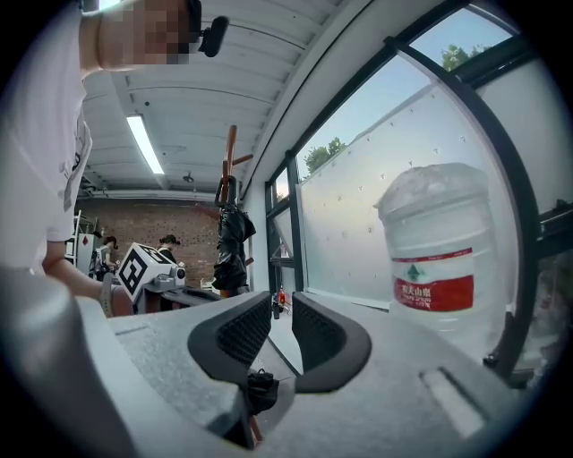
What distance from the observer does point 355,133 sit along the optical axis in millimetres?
902

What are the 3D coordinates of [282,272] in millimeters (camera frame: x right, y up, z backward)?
(-52, -753, -2098)

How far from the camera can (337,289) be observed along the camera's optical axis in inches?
41.14

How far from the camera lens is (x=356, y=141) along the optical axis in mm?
894

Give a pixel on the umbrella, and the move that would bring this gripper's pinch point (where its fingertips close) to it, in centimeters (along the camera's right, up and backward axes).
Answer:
[231,250], offset (-12.9, -1.1, -21.5)

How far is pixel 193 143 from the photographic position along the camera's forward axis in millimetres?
1624

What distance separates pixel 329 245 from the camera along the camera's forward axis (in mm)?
1160

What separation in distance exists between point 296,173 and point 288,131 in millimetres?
547

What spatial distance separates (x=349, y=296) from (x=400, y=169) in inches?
37.87

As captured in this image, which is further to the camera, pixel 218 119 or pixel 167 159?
pixel 167 159

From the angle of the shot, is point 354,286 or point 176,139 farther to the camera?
point 176,139

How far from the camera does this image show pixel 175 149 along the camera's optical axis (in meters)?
1.613

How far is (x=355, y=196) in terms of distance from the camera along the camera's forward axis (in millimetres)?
932

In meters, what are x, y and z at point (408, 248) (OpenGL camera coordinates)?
(0.232, -0.043, -0.201)

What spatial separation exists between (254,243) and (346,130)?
6.470 feet

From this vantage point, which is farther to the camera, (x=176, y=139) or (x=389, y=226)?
(x=176, y=139)

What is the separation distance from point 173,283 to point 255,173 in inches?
94.67

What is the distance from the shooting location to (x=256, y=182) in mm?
2516
